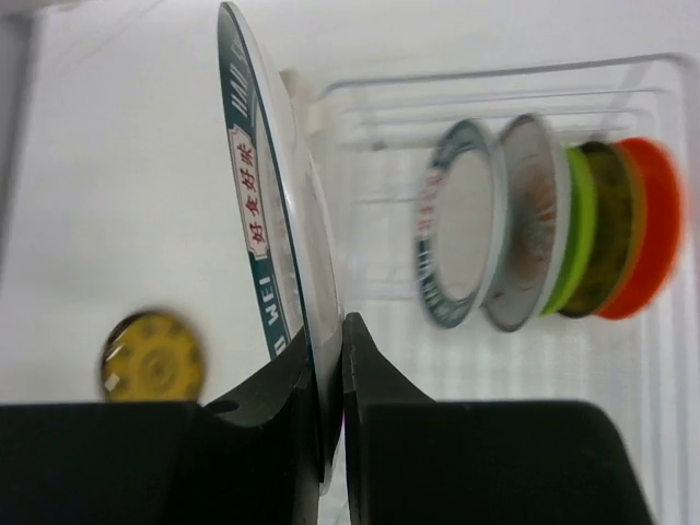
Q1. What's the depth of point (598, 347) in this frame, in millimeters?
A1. Depth: 417mm.

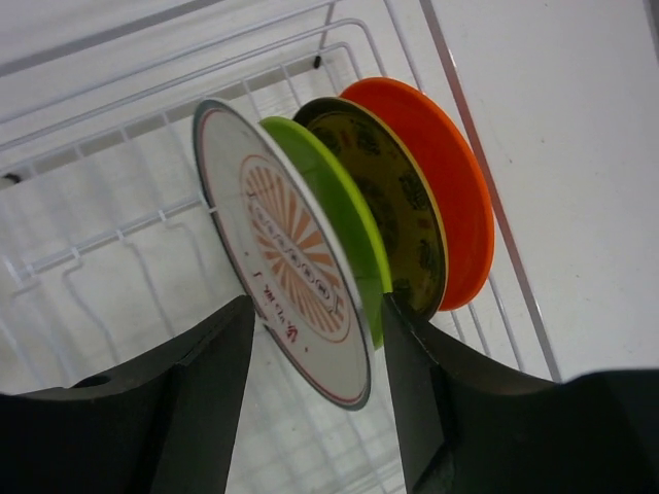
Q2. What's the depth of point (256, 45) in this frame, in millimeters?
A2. Depth: 301mm.

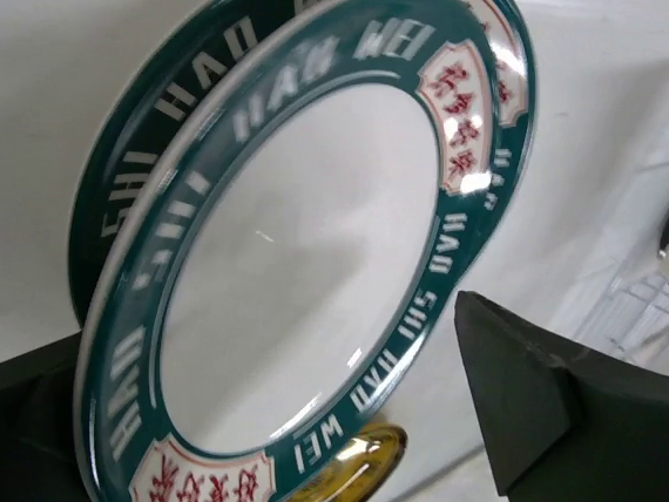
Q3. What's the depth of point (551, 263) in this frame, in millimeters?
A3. Depth: 335mm.

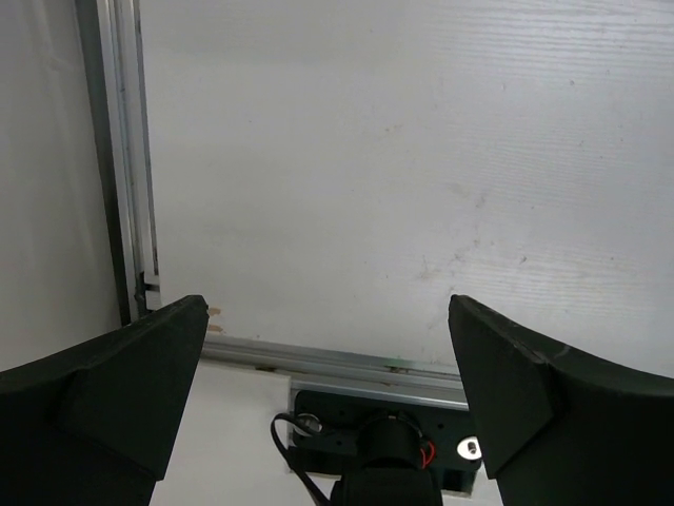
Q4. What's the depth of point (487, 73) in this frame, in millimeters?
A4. Depth: 303mm.

